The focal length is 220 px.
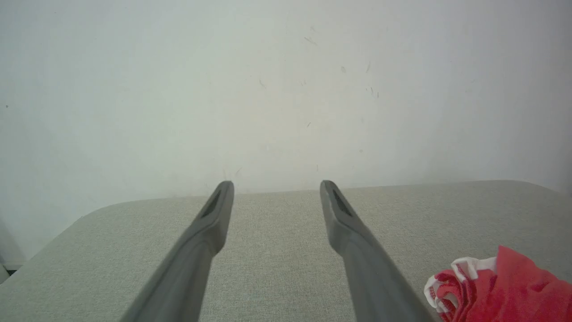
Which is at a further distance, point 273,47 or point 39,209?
point 39,209

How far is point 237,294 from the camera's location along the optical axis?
0.244 metres

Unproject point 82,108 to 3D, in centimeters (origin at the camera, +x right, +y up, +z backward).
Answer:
(-51.1, 15.6, -53.2)

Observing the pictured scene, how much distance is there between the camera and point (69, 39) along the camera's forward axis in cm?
46.8

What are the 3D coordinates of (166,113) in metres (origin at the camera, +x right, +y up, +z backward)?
(-0.302, 0.145, -0.552)

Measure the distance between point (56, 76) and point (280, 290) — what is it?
70.2 cm

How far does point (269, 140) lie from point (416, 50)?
0.430 meters

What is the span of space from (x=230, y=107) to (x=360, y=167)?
0.405 m

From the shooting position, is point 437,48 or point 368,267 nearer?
point 368,267

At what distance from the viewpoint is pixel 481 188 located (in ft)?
1.534

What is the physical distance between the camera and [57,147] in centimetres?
56.6

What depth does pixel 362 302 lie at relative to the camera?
0.063 metres

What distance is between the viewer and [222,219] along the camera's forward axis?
3.33 inches

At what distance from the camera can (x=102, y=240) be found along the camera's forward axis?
13.80 inches

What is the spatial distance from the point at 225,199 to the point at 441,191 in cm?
52.2

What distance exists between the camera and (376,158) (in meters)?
0.643

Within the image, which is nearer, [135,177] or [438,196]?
[438,196]
